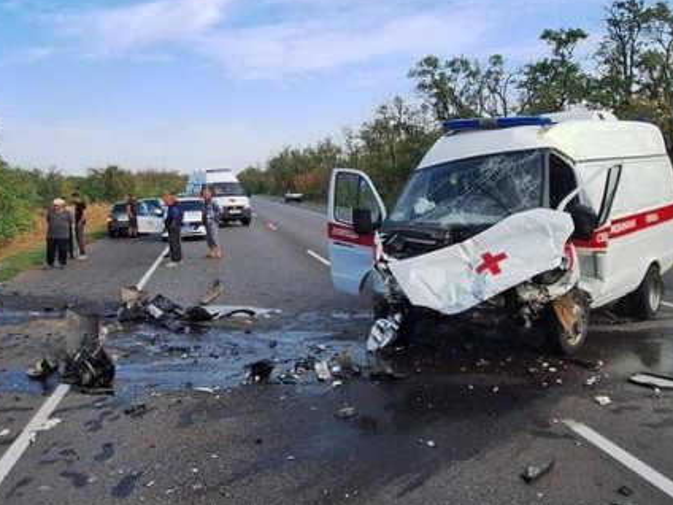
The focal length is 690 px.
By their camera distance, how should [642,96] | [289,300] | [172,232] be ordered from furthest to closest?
1. [642,96]
2. [172,232]
3. [289,300]

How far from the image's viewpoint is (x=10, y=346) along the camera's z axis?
28.4 ft

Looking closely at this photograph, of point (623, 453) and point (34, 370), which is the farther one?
point (34, 370)

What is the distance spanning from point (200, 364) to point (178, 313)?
2.81 metres

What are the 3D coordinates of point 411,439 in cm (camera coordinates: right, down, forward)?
(54, 136, 507)

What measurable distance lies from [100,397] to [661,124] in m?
24.2

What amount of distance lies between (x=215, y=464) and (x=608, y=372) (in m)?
3.97

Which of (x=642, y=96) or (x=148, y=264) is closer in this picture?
(x=148, y=264)

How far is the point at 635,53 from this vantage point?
98.8 ft

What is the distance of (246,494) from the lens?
4.22 metres

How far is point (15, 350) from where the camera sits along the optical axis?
846cm

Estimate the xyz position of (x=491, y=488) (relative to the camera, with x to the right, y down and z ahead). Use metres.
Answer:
(0.93, 1.43, 4.25)

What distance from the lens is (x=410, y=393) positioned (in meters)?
6.14

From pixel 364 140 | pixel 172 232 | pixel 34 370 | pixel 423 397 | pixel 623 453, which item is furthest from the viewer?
pixel 364 140

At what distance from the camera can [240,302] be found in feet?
37.8

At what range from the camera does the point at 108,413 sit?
5865 millimetres

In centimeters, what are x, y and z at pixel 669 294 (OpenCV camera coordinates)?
(544, 69, 1157)

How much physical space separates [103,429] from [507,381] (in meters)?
3.55

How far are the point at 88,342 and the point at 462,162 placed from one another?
4584mm

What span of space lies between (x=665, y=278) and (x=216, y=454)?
37.4ft

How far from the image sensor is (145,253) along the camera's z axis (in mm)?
21218

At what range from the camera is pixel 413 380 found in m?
6.51

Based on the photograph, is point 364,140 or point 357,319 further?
point 364,140
